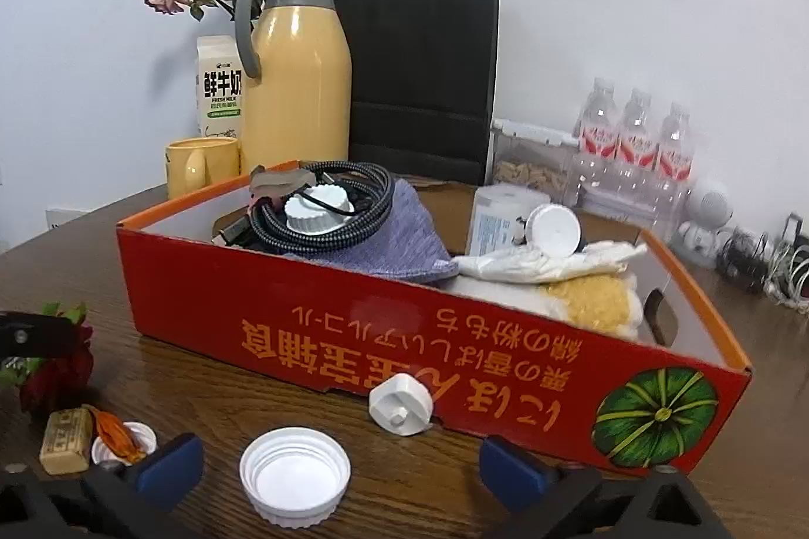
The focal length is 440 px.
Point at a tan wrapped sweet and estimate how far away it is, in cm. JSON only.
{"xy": [64, 440], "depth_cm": 15.7}
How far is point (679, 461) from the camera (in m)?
0.151
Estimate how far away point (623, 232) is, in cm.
30.4
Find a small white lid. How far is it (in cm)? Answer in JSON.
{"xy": [141, 434], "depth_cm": 16.9}
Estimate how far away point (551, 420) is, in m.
0.169
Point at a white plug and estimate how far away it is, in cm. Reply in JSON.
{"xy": [402, 403], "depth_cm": 18.4}
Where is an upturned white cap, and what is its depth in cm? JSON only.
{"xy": [294, 475], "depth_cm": 15.4}
